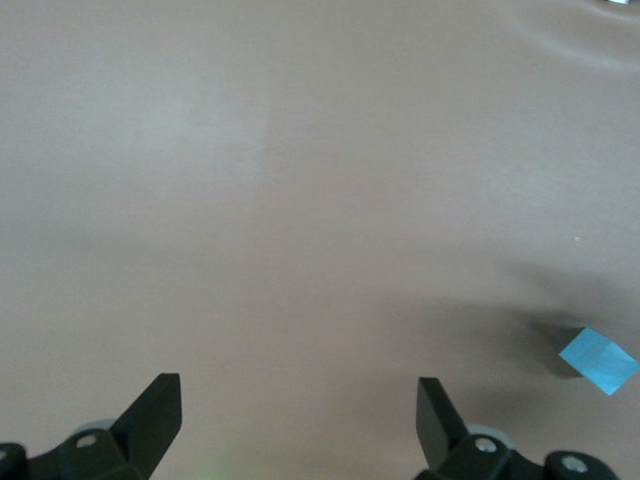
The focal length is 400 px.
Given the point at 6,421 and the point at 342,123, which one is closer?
the point at 342,123

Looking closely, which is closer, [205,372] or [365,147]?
[365,147]

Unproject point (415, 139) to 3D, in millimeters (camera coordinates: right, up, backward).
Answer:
(138, 146, -584)

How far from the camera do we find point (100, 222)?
617 millimetres

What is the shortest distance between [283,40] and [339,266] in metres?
0.34

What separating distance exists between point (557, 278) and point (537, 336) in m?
0.10

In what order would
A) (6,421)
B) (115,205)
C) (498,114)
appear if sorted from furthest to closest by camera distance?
(6,421), (115,205), (498,114)

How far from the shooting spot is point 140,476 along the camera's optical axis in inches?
3.28

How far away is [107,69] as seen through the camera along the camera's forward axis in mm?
587

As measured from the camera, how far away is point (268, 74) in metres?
0.58

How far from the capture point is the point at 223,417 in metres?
0.65

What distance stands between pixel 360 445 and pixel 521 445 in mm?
263

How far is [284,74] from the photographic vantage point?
22.77 inches

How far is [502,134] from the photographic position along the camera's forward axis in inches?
22.75

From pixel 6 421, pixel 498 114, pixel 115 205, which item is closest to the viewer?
pixel 498 114

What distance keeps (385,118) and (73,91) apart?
1.503 feet

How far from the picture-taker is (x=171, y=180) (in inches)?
23.81

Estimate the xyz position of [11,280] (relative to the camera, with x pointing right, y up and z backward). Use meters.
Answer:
(-0.488, -0.064, -0.635)

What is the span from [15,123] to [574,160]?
0.83 m

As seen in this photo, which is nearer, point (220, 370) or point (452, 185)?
point (452, 185)

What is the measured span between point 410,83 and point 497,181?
191 millimetres

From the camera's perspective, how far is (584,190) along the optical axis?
1.917 ft

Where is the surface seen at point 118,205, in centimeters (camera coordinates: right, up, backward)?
(-30.6, 5.2, -61.3)
